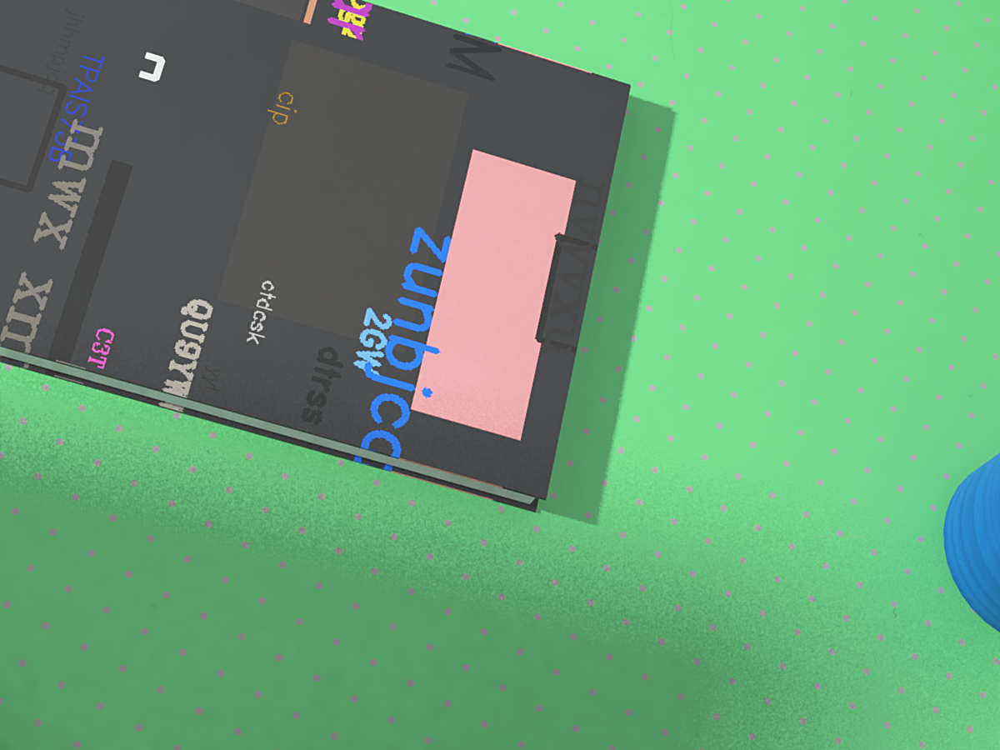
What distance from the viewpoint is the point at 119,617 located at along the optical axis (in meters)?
0.50

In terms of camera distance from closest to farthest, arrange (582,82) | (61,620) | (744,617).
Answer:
(61,620) < (744,617) < (582,82)

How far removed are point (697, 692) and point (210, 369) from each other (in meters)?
0.15

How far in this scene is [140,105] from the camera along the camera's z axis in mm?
536

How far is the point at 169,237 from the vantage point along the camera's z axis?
52.4cm

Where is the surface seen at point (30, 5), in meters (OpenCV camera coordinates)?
(-0.124, -0.098, 0.539)

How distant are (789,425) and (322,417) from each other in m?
0.13

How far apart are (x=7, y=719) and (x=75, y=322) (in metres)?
0.10

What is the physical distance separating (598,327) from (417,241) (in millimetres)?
56

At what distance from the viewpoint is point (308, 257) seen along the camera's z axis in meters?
0.53

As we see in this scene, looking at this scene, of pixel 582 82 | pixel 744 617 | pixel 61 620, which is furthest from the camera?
pixel 582 82

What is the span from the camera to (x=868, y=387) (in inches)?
22.48

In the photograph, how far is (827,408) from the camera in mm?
565

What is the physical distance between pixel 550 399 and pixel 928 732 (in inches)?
5.22

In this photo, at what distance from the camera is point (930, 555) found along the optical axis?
0.56 meters

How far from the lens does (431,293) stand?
536 millimetres

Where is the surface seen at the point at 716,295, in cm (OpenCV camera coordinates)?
(6.0, -2.2, 57.0)

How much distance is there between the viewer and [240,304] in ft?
1.71

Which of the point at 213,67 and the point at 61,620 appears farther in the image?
the point at 213,67

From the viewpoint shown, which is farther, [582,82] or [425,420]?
[582,82]

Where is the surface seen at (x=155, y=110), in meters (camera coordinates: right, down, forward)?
(-0.091, -0.070, 0.537)

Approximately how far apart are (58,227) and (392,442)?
0.10 meters
